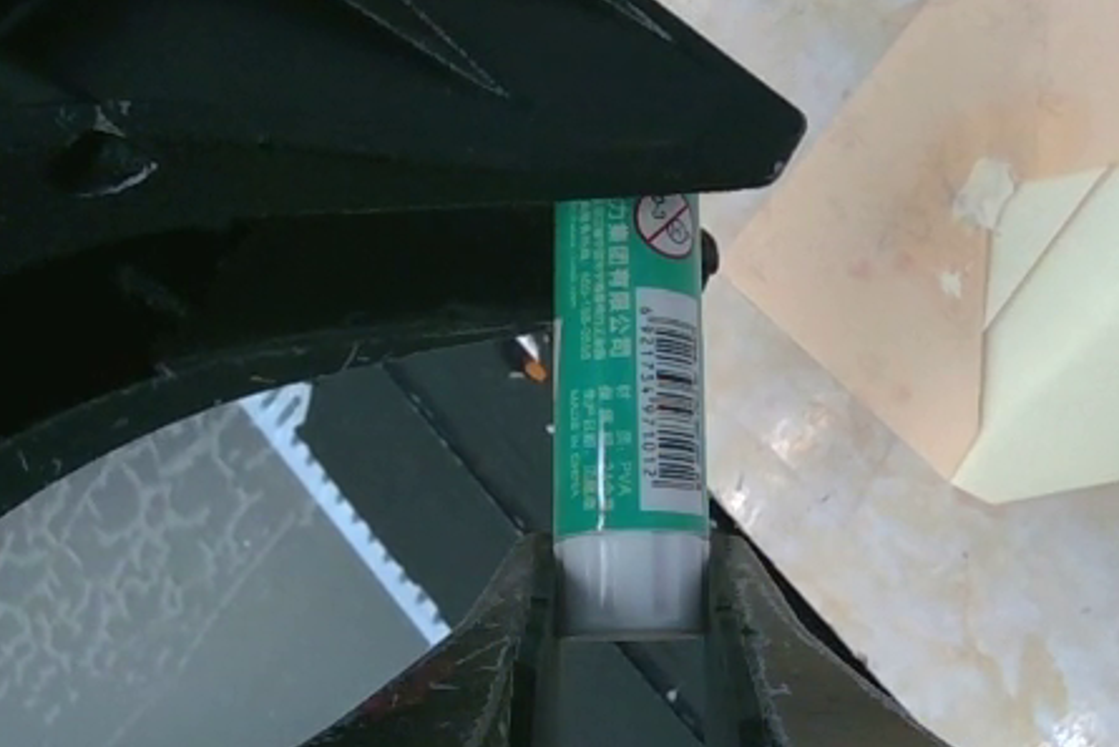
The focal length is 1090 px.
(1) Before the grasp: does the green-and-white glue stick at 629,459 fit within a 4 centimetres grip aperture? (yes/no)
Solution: yes
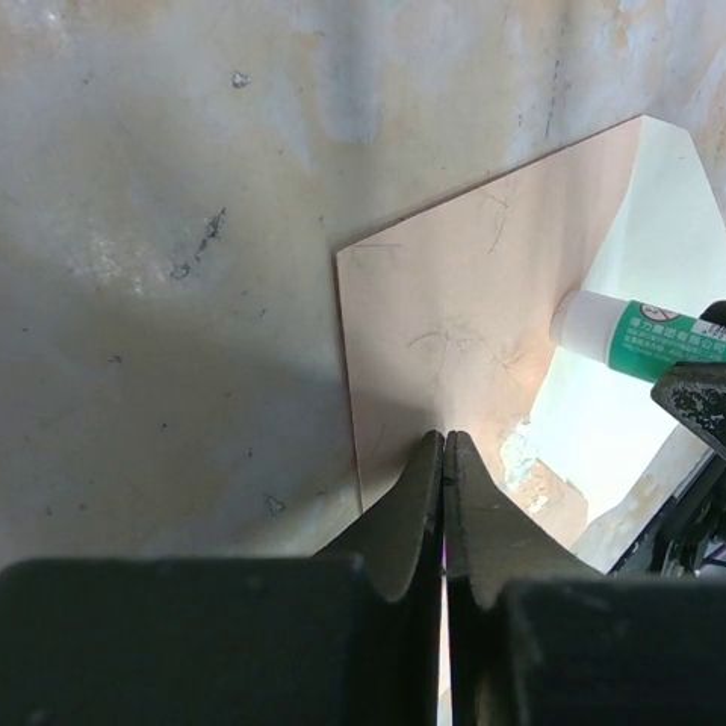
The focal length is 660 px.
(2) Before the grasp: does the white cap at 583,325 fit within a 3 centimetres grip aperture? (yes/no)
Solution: yes
